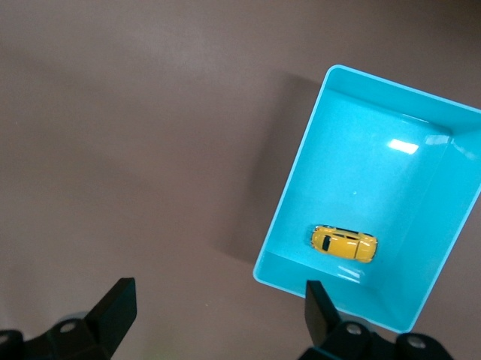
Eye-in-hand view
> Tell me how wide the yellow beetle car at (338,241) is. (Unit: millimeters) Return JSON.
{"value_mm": 46}
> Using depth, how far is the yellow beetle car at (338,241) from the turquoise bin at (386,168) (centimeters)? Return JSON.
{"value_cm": 14.6}
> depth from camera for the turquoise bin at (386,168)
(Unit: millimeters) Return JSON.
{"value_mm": 478}
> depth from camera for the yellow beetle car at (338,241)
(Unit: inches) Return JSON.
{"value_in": 18.4}
